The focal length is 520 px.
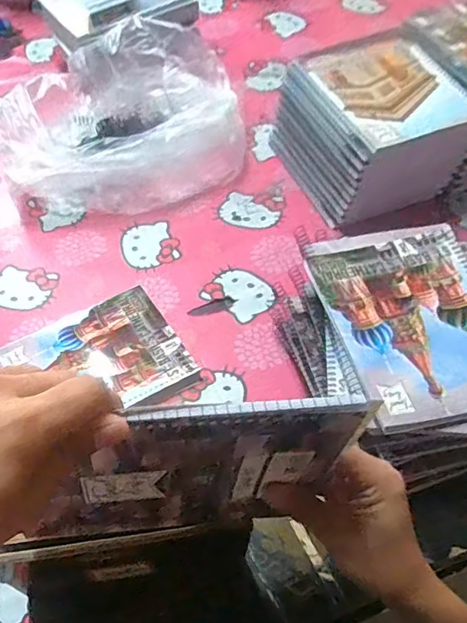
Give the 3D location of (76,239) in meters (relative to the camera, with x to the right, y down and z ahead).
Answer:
(-0.214, -0.089, 0.719)

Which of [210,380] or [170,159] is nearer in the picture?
[210,380]

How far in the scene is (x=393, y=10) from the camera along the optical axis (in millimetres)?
1142

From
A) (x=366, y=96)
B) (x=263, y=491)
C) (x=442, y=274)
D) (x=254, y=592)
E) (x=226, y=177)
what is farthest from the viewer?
(x=226, y=177)

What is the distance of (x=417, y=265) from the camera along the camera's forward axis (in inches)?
22.12

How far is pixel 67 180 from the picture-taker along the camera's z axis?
0.71 m

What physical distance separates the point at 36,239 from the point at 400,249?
1.498 feet

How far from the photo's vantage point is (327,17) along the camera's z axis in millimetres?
1099

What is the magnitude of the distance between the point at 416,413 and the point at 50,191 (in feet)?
1.74

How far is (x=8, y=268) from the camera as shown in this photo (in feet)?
2.25

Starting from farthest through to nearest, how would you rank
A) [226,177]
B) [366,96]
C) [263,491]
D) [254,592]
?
[226,177] → [366,96] → [254,592] → [263,491]

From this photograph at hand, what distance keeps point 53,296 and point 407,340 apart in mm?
414

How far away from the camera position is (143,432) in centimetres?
25.1

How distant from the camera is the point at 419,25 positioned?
82.0cm

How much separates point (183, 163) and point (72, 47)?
0.31 metres

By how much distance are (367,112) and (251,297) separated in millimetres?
244

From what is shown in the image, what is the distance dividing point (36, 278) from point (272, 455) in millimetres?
488

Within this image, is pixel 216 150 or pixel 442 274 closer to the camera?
pixel 442 274

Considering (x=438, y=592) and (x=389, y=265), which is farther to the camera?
(x=389, y=265)

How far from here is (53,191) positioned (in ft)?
2.34

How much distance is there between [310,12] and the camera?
3.636 feet

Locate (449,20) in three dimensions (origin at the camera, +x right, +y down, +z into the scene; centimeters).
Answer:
(26.5, -35.3, 81.6)

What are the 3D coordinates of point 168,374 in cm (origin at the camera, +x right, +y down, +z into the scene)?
(-7.3, 7.2, 56.8)
